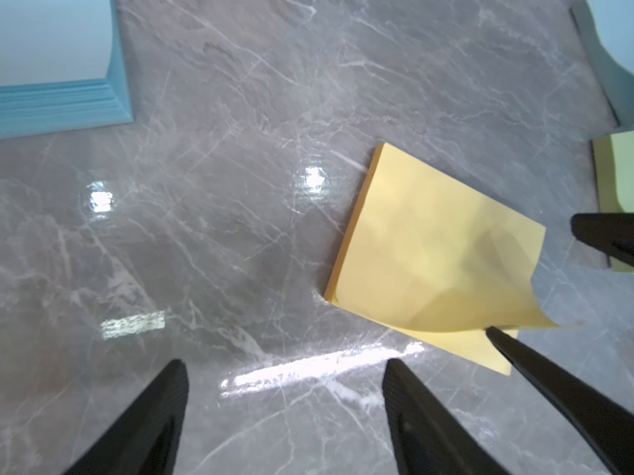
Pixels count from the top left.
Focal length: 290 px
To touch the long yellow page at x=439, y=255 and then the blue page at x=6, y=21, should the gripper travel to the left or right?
left
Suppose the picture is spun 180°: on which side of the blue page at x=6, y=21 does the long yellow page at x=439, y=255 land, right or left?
left
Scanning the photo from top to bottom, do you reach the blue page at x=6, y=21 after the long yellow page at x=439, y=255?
no
